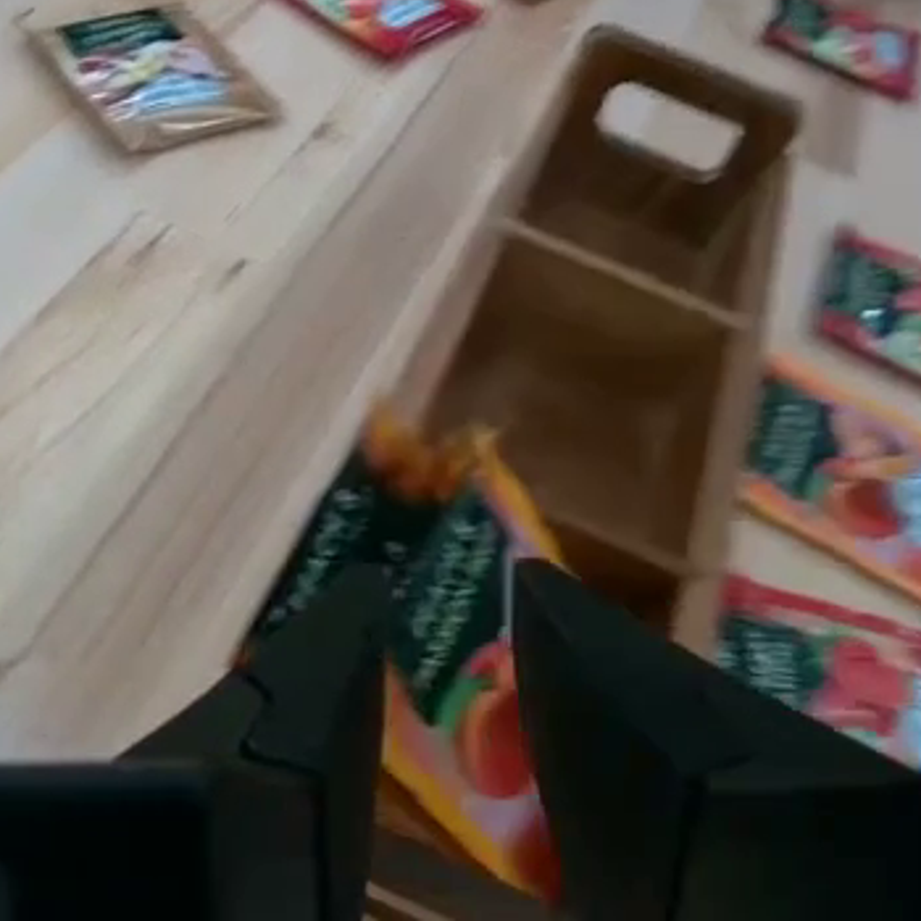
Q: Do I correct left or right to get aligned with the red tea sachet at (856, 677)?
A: Right.
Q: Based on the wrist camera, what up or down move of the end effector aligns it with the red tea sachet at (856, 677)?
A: Down 0.073 meters.
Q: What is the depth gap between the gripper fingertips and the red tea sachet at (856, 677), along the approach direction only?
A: 0.090 meters.
